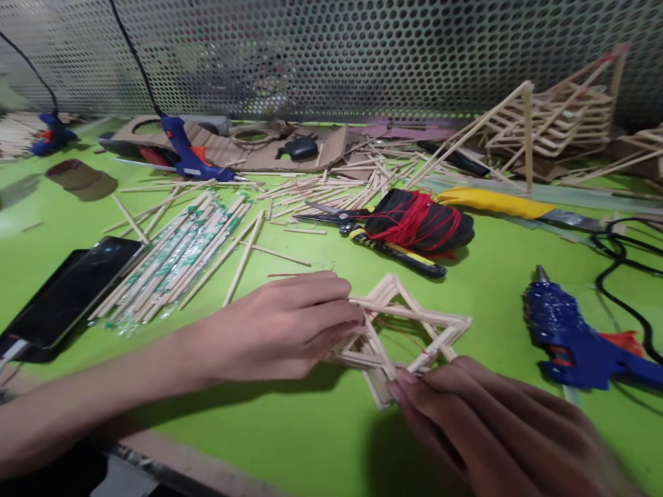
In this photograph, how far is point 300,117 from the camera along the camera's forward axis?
15.86 inches

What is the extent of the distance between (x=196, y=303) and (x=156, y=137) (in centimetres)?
34.5

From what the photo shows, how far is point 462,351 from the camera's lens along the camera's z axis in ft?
0.671

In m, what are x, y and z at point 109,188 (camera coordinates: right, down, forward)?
(-0.388, -0.139, 0.335)

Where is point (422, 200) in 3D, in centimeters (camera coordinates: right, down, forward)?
(8.1, -5.8, 20.4)

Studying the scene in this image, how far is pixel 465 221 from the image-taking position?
220mm

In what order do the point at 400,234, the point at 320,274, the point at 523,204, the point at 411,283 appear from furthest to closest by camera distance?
the point at 523,204
the point at 411,283
the point at 400,234
the point at 320,274

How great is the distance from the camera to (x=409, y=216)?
20.3 cm

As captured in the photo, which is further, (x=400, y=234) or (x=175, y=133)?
(x=175, y=133)

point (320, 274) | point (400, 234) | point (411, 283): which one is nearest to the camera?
point (320, 274)

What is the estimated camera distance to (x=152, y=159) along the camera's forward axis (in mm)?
326

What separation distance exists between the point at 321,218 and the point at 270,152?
0.214m

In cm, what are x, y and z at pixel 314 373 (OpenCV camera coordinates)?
(-1.6, 14.8, 19.4)

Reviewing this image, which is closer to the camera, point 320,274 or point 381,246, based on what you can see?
point 320,274

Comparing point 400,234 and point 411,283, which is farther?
point 411,283

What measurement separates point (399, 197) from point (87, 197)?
0.488 m

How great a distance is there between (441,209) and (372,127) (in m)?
0.303

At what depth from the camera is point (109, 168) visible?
1.223 feet

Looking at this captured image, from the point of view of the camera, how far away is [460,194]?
0.281 meters

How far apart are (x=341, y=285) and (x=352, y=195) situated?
213 mm

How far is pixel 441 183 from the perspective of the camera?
31.8cm

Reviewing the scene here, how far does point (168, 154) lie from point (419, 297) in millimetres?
454

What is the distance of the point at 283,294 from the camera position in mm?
123
